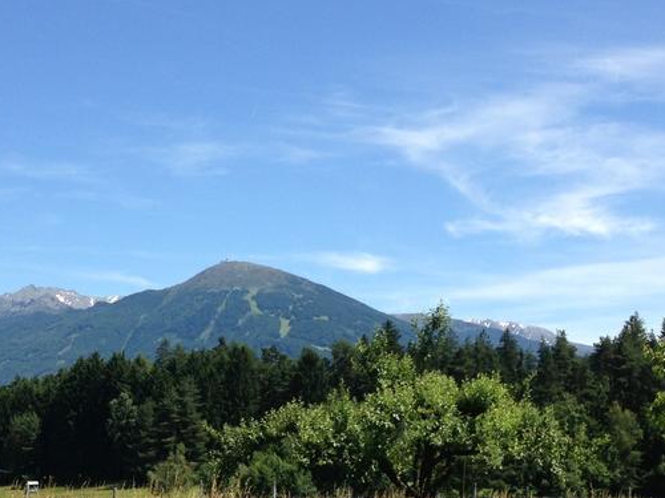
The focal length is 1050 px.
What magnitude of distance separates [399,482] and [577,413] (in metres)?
53.6

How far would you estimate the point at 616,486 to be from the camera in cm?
7343

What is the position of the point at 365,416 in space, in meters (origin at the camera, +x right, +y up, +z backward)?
(0.77, -4.11, -25.66)

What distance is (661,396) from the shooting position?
24599mm

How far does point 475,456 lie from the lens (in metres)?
25.6

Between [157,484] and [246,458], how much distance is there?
1015 inches

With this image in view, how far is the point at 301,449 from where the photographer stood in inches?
1093

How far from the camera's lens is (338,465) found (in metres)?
27.2

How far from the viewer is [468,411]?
25.7m

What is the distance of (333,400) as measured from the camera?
30257 mm

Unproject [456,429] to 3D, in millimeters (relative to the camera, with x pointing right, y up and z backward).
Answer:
(2917, -4314, -25167)

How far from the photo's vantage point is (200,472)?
53.9 meters

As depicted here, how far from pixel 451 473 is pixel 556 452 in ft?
12.8

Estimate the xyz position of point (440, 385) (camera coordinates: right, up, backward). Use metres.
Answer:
(2.64, -3.41, -26.22)

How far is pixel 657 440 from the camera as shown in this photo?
74.8 meters
